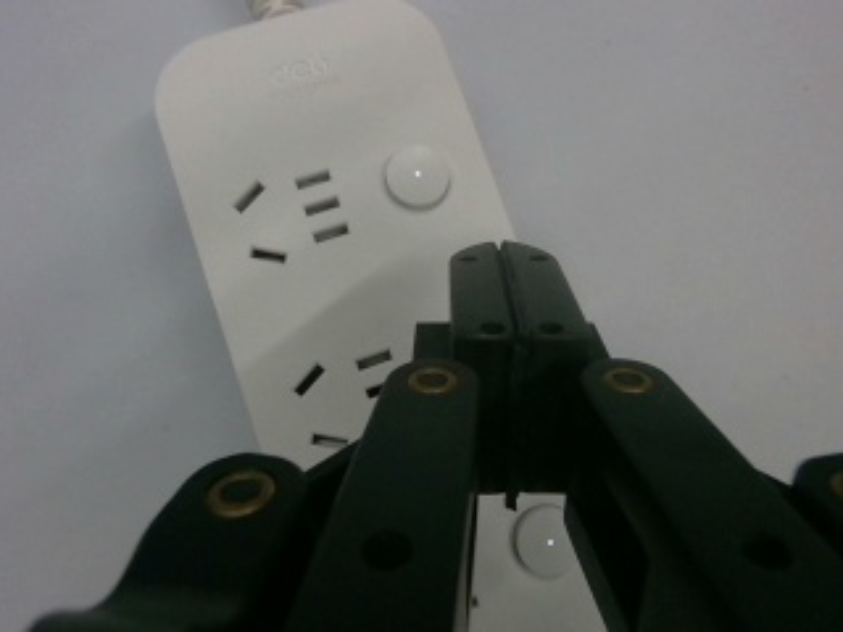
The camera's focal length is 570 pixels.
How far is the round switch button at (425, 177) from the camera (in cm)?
12.5
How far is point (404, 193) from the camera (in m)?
0.129
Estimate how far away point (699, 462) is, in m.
0.062
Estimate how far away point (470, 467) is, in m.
0.062
